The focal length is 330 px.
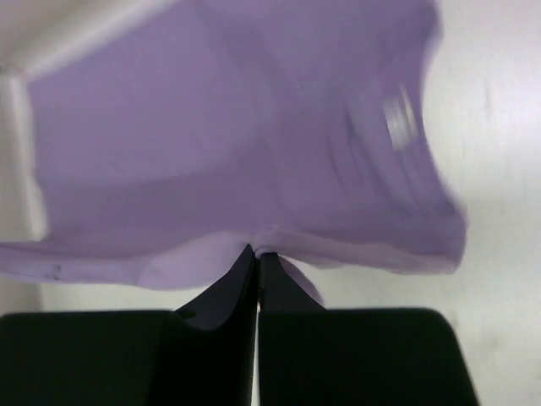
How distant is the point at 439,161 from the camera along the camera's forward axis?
28.7 cm

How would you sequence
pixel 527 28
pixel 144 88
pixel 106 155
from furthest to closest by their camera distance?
pixel 106 155 → pixel 144 88 → pixel 527 28

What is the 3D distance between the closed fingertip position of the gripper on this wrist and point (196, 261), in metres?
0.162

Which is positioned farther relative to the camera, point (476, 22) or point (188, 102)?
point (188, 102)

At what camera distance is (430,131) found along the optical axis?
28.7 centimetres

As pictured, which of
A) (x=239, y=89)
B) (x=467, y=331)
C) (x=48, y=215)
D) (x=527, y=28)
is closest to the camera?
(x=527, y=28)

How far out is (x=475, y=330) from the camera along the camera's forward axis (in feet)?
0.939

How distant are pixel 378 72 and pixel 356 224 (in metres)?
0.141

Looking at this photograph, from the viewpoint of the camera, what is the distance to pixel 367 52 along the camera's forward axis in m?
0.302

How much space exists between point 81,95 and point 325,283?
45.6cm

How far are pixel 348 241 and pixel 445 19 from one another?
20.8 cm

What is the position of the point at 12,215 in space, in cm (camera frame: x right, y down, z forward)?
(-53.7, 1.9, 67.9)

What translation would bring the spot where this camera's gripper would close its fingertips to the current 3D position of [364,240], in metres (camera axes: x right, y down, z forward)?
(0.093, 0.014, 0.167)

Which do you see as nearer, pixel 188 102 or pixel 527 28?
pixel 527 28

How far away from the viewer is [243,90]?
0.361 m

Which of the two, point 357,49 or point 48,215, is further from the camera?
point 48,215

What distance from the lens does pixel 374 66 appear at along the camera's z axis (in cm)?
30.1

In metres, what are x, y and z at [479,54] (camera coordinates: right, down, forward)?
(0.167, -0.122, 0.264)

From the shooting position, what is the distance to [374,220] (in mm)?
312

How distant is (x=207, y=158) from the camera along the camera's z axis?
0.390 metres

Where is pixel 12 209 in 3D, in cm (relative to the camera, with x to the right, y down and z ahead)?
(-53.5, 0.7, 67.6)

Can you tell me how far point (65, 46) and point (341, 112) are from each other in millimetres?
475

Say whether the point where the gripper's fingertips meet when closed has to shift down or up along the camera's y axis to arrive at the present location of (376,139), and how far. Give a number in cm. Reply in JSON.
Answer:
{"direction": "up", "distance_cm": 8.1}

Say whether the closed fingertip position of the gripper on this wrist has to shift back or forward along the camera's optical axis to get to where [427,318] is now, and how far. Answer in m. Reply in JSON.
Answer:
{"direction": "back", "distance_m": 0.116}

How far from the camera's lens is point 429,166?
0.949 feet

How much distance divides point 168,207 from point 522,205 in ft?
1.211

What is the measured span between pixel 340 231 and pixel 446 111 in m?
0.141
